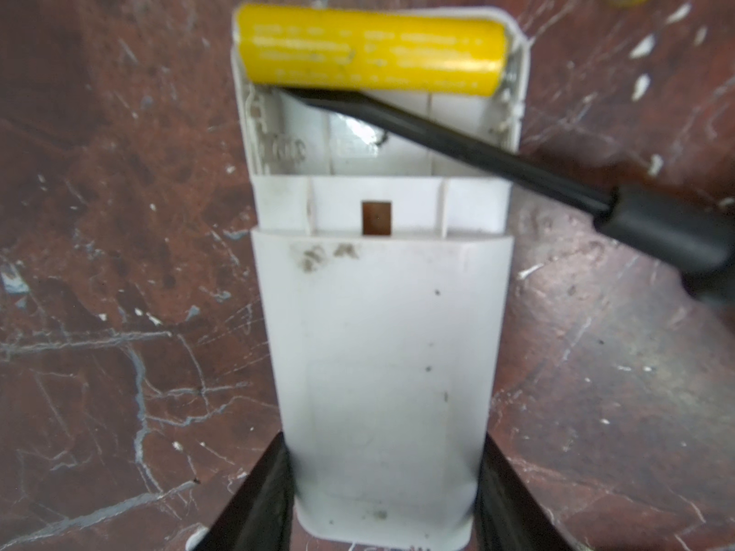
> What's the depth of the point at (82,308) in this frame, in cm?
11.3 cm
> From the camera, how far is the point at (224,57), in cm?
7.0 cm
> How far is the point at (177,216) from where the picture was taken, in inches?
3.5 in
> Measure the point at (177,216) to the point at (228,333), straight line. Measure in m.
0.036 m
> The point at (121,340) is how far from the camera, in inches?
4.5 in
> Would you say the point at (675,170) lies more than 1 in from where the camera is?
yes
